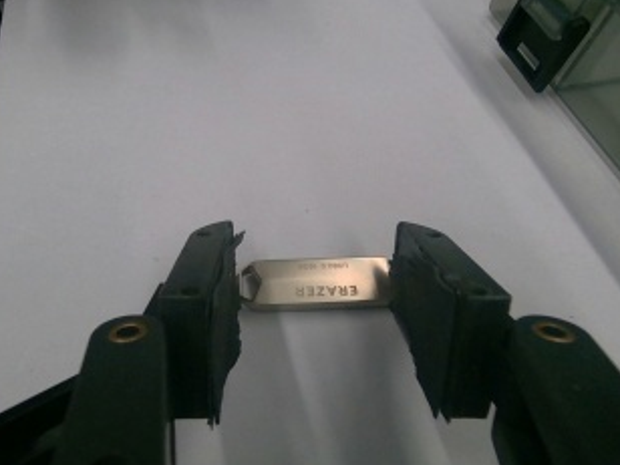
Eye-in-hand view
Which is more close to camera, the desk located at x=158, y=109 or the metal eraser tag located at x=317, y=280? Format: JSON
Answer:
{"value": "metal eraser tag"}
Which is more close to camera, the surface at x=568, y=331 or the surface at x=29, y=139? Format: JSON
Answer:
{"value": "surface at x=568, y=331"}
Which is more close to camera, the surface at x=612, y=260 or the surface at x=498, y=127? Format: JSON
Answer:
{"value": "surface at x=612, y=260"}
